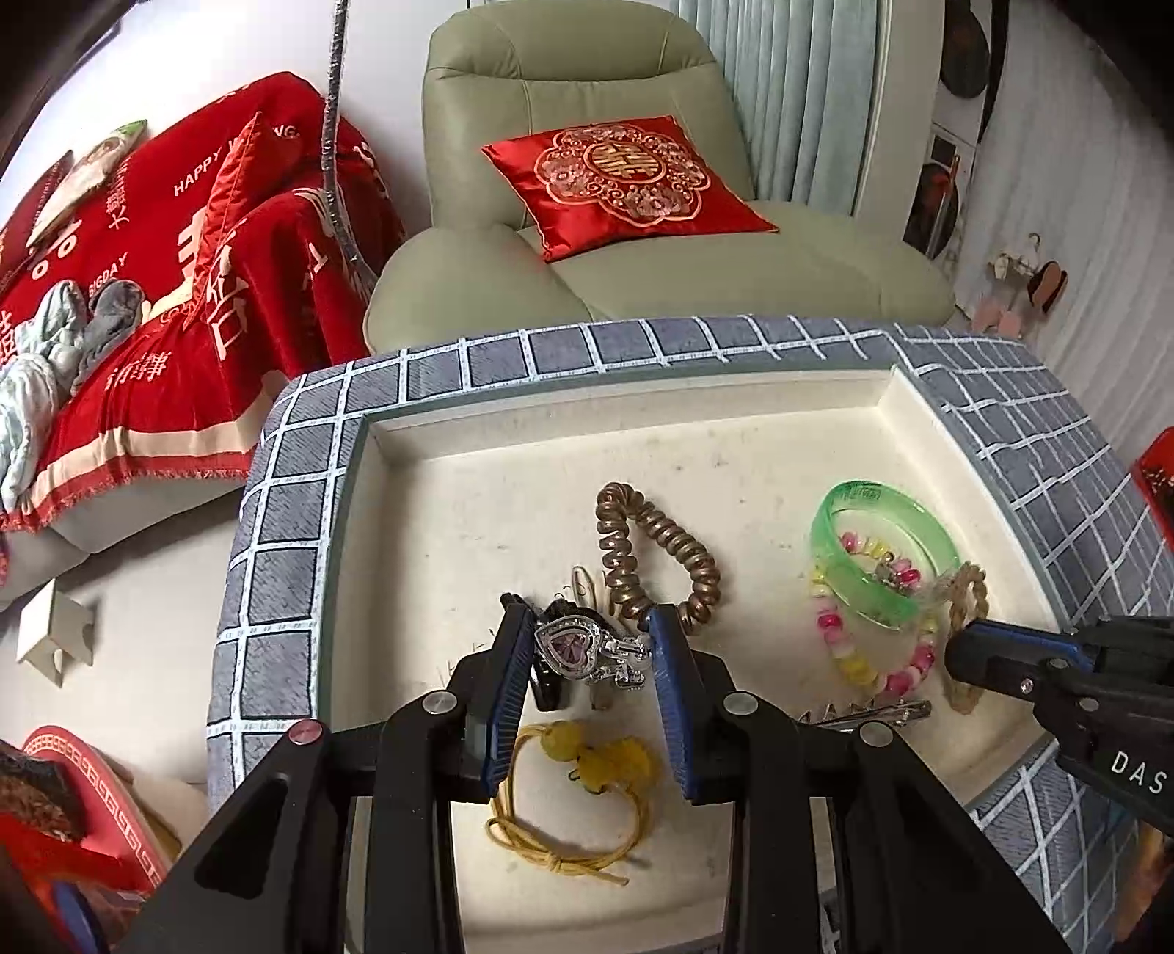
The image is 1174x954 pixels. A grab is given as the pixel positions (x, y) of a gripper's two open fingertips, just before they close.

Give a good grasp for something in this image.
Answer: [[536, 796], [621, 688]]

